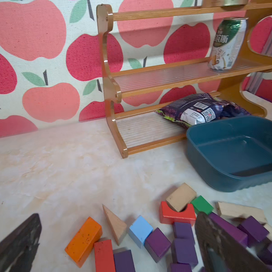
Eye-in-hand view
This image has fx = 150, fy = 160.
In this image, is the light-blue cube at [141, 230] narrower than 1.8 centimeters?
no
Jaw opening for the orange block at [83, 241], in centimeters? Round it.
4
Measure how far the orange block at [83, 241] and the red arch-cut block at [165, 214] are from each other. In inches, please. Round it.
6
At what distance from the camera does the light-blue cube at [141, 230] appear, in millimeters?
253
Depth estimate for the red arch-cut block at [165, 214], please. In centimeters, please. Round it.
27
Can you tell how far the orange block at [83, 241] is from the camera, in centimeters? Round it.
25
